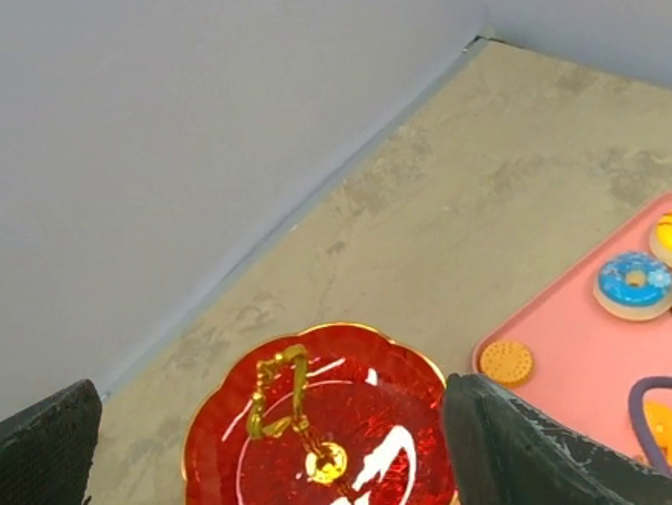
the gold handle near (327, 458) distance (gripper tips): 9.4 in
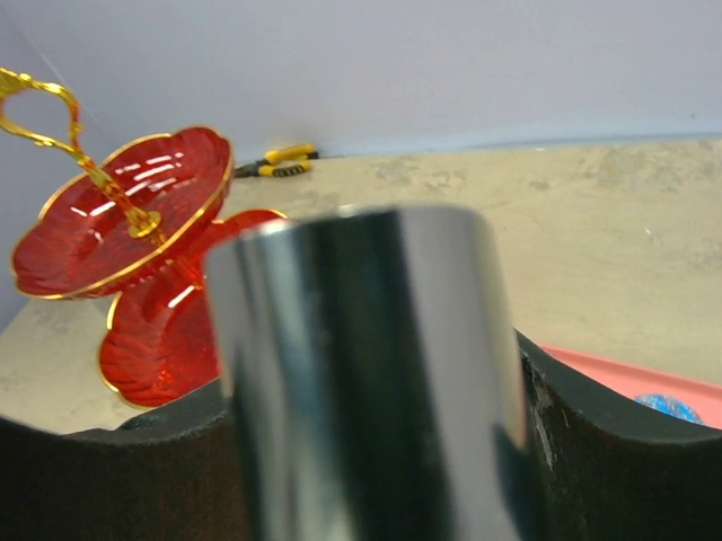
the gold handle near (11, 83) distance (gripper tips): 10.1 in
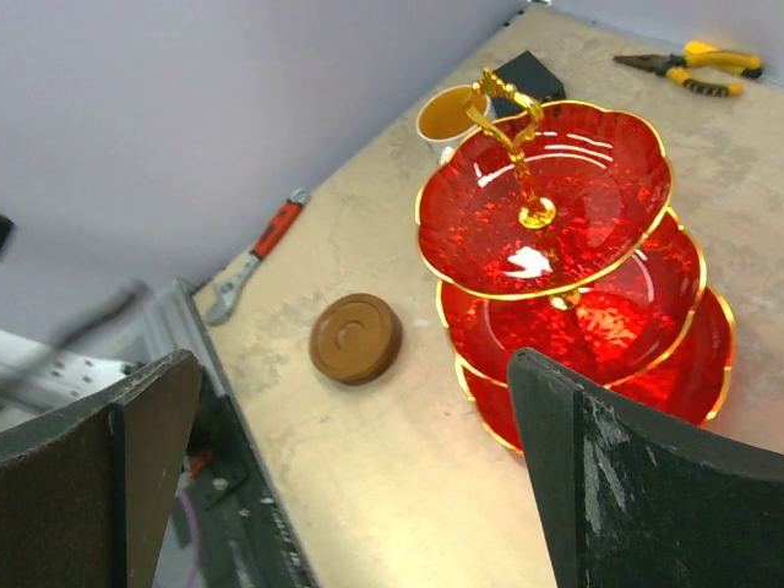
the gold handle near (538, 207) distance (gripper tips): 9.4 in
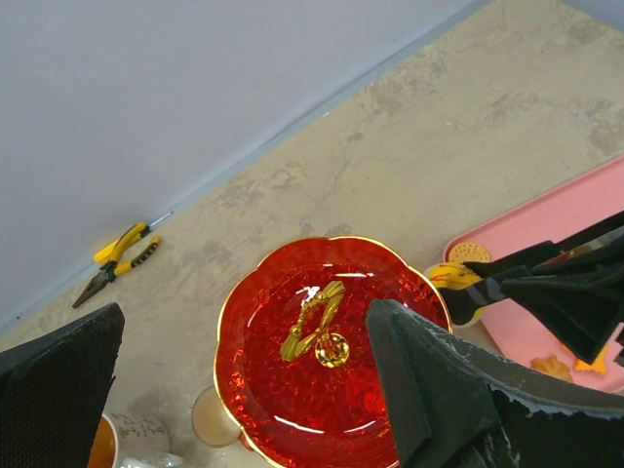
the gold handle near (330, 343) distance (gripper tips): 6.2 in
